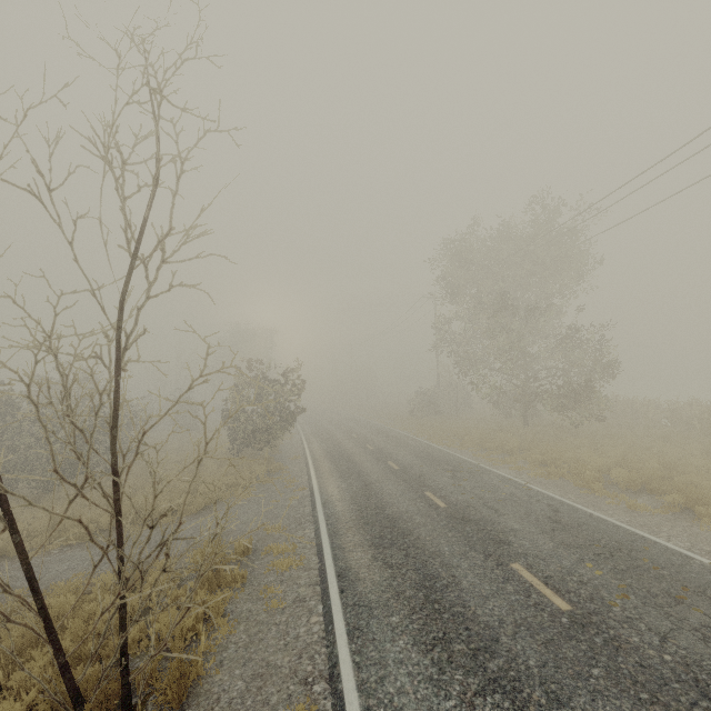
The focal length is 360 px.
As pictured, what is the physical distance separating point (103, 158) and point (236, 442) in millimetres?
19050

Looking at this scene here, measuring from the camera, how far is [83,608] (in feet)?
23.2

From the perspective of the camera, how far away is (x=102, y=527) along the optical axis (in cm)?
1247

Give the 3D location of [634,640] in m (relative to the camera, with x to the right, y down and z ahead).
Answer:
(3.93, 4.00, 5.00)

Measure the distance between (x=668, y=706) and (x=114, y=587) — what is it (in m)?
10.3

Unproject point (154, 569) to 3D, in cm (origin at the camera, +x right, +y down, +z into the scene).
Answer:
(-518, 552, 918)

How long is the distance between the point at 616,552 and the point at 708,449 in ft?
40.0

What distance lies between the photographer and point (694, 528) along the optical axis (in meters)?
8.70

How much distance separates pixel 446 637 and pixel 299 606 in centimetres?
291

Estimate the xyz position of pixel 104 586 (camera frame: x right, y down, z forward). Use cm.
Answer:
(-604, 556, 857)

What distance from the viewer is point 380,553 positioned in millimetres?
8188

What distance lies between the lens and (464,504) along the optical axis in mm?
10656

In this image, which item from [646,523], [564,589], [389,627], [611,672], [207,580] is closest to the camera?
[611,672]

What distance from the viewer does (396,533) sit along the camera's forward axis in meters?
9.12

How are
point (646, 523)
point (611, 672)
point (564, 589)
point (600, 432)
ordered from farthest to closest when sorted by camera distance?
point (600, 432) > point (646, 523) > point (564, 589) > point (611, 672)

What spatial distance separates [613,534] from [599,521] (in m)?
0.84

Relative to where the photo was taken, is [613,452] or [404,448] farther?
[404,448]

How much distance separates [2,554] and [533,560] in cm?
1502

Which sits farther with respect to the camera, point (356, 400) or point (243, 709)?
point (356, 400)

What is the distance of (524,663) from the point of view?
477 centimetres

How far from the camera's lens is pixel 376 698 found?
4.54 meters

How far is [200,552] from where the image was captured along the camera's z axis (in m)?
8.54

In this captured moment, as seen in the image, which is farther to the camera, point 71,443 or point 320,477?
point 320,477
